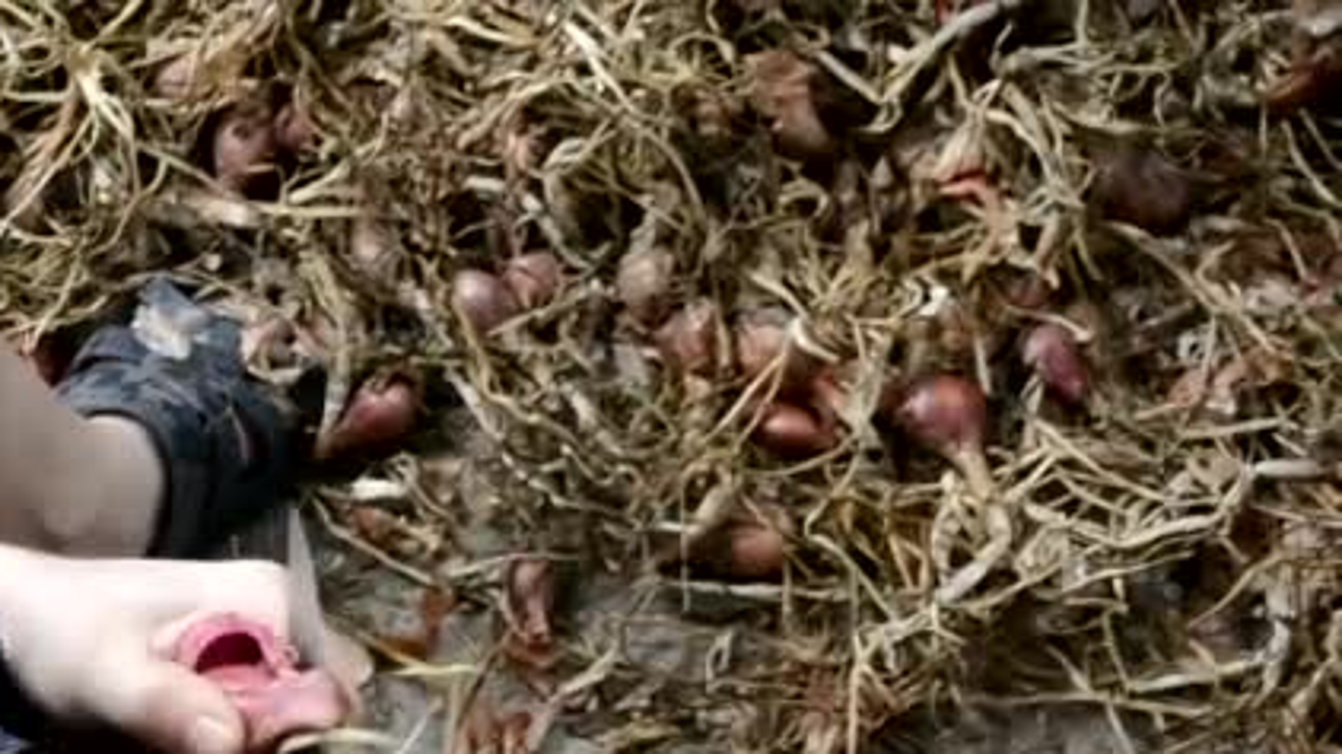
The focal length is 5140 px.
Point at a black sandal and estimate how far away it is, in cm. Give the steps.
Pixel: (192, 415)
Edge pixels: (135, 313), (252, 520)
Span in pixels = √((252 - 135)² + (520 - 313)²) = 238 px
Physical span ≈ 10.2 cm
Distance from the camera = focal length × physical span / span in pixels = 5140 × 10.2 / 238 = 220.3 cm
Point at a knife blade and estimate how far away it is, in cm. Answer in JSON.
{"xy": [313, 653], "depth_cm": 169.9}
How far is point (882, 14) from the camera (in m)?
2.262
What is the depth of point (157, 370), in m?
2.220
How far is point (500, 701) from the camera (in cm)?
218.0
